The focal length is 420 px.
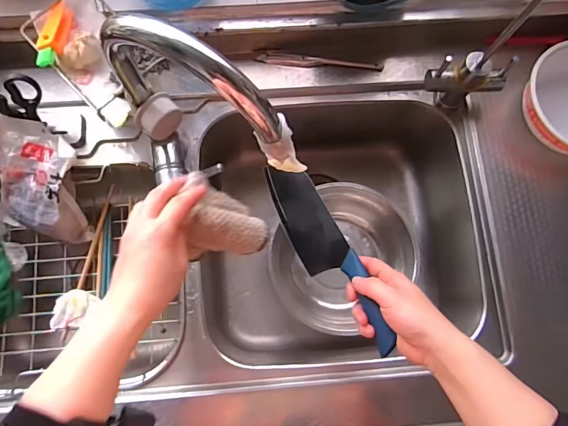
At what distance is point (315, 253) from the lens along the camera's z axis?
1.715 feet

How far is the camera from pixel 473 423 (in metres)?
0.395

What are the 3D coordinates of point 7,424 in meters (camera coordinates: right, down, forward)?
(-0.213, 0.163, 0.319)

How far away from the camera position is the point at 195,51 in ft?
1.007

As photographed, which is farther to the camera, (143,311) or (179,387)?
(179,387)

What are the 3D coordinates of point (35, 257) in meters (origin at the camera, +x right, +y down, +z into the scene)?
(-0.385, 0.069, 0.642)

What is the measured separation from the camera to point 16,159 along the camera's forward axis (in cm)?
57.7

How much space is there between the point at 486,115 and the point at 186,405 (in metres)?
0.753

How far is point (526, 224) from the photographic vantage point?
2.032 feet

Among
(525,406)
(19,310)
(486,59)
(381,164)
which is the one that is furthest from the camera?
(381,164)

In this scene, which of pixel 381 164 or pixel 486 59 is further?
pixel 381 164

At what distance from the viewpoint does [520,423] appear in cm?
36.4

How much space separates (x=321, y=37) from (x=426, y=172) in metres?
0.322

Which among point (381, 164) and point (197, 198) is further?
point (381, 164)

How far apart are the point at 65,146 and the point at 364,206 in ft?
1.631

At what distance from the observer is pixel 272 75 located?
651 mm

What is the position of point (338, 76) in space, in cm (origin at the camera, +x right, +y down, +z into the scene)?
(8.6, -21.7, 66.6)

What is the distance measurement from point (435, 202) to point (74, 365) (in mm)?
637

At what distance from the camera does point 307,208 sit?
0.539m

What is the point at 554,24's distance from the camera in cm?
69.9

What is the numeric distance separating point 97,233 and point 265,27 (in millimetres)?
403

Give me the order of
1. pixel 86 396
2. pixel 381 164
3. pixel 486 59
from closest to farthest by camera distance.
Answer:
pixel 86 396 < pixel 486 59 < pixel 381 164

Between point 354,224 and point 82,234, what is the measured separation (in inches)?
18.50
